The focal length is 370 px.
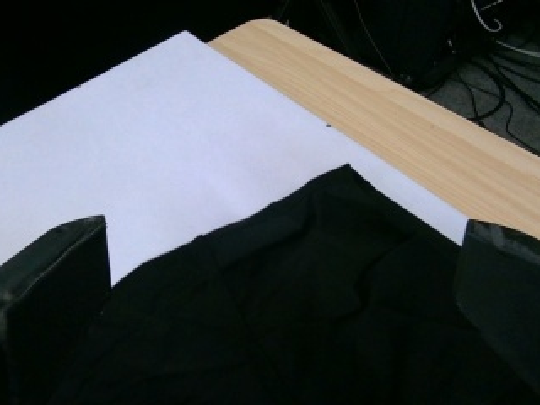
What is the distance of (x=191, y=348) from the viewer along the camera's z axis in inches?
7.23

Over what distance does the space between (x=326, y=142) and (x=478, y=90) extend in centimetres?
128.0

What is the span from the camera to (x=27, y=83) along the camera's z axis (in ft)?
1.433

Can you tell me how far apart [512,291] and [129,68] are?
1.163 ft

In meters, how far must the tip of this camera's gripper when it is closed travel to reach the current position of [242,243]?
0.101

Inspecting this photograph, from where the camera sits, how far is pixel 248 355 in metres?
0.180

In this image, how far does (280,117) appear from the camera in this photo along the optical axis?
288 mm

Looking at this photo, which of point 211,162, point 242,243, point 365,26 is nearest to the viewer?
point 242,243

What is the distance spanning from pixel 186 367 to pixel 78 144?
0.669ft

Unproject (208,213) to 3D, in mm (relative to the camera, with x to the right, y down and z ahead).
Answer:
(-41, 7, 239)

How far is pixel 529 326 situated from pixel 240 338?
0.446 feet

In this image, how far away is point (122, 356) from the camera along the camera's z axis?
7.28 inches

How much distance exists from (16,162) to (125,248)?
0.456 ft

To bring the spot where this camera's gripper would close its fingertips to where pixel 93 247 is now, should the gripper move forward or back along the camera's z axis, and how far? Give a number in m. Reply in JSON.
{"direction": "back", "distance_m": 0.036}

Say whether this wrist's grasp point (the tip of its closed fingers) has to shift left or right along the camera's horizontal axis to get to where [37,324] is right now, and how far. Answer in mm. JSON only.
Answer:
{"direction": "left", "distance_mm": 40}

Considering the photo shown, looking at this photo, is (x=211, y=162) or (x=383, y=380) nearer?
(x=383, y=380)

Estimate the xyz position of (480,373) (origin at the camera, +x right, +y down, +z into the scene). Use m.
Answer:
(0.095, 0.078, 0.173)

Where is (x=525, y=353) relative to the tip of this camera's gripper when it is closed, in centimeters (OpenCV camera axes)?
(4.9, 2.3, -3.7)

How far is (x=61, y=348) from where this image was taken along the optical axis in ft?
0.213

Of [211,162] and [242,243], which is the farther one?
[211,162]

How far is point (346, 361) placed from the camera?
177mm

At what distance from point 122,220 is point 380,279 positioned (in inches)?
6.53

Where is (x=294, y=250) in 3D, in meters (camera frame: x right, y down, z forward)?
(0.014, 0.028, 0.215)

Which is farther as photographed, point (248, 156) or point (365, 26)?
point (365, 26)

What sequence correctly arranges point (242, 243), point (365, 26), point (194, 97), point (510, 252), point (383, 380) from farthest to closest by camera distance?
point (365, 26) > point (194, 97) > point (242, 243) > point (383, 380) > point (510, 252)

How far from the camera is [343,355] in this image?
0.178 meters

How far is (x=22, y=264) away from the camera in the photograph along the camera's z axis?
63 millimetres
